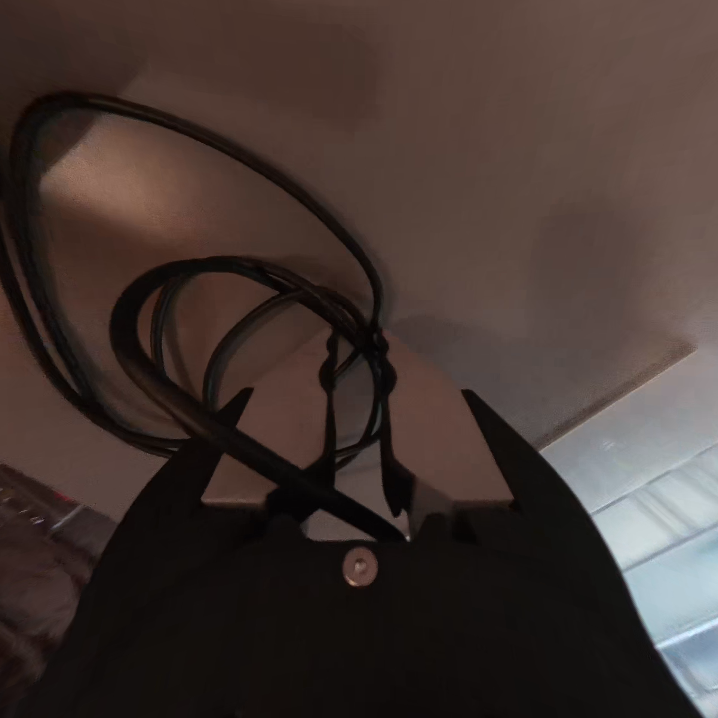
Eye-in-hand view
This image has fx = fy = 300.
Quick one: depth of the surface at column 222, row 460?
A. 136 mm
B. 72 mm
B
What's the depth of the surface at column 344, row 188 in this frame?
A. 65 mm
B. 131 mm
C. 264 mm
B
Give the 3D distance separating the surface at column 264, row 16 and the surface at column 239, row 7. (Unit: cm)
0.8 cm
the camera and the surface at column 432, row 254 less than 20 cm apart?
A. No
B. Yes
B
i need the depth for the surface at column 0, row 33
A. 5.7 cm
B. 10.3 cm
B
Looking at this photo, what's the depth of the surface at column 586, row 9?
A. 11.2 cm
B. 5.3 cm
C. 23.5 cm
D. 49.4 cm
A
